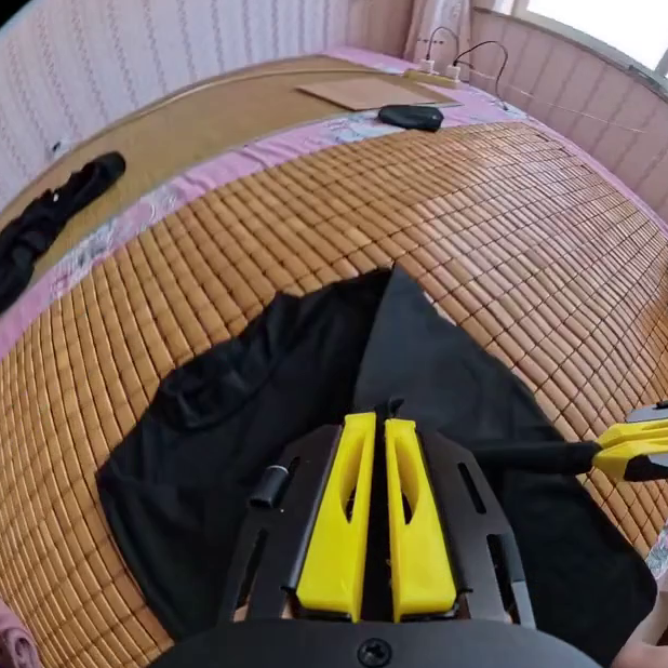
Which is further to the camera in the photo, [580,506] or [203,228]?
[203,228]

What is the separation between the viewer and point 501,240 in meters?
0.43

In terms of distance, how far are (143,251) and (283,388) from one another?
355 millimetres

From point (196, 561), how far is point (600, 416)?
0.49m

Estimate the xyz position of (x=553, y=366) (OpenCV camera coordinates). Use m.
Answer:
(0.272, 0.027, 0.315)

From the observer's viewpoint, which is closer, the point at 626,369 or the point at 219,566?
the point at 219,566

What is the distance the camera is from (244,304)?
37.5 cm

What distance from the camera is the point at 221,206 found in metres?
0.48

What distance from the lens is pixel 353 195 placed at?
1.594 ft

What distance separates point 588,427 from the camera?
0.889ft

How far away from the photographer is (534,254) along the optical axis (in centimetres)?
41.9

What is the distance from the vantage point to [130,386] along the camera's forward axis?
1.079 feet

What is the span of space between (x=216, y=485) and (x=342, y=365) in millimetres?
176

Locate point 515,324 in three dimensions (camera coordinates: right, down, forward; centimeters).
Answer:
(22.9, -2.2, 34.9)

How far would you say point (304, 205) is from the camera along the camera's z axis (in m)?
0.47

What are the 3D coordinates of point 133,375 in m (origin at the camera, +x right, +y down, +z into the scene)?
(-0.248, 0.036, 0.336)

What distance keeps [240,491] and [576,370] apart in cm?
42.4

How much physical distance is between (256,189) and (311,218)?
137 millimetres

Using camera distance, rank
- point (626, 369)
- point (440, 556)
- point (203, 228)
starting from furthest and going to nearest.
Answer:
1. point (203, 228)
2. point (626, 369)
3. point (440, 556)

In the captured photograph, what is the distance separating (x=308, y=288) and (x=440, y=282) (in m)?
0.17

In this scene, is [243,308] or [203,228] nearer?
[243,308]

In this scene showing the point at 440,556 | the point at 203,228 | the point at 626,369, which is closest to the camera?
the point at 440,556

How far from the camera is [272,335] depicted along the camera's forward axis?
13.23 inches
